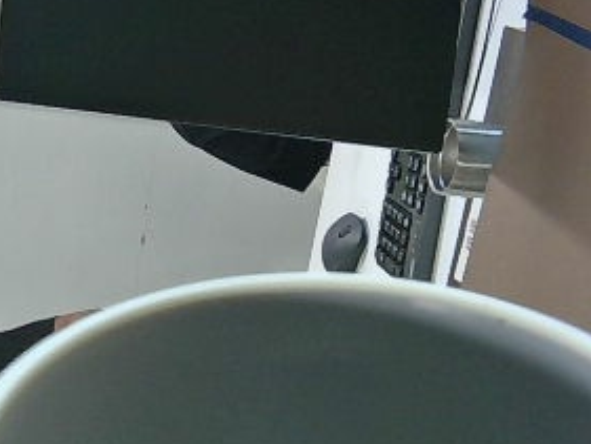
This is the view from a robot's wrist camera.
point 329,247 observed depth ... 1288 mm
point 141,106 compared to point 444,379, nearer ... point 444,379
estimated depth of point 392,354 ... 143 mm
